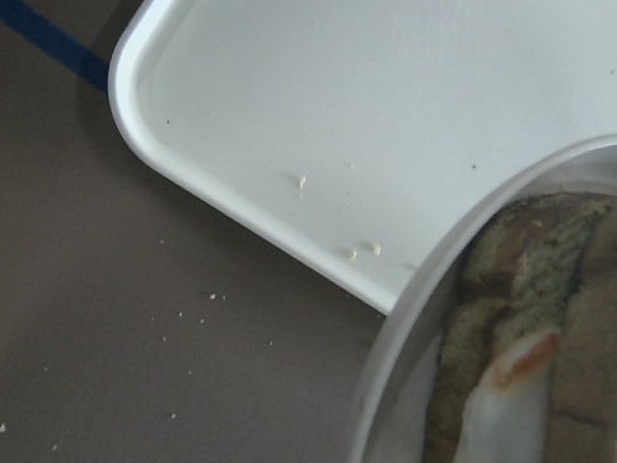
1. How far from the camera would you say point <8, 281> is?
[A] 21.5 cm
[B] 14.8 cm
A
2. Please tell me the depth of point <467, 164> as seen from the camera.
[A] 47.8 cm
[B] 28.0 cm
B
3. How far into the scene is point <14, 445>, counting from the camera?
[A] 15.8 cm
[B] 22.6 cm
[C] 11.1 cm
B
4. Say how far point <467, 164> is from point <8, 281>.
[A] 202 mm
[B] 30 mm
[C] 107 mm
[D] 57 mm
A
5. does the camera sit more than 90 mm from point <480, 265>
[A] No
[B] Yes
B
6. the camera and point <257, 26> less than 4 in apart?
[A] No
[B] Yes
A
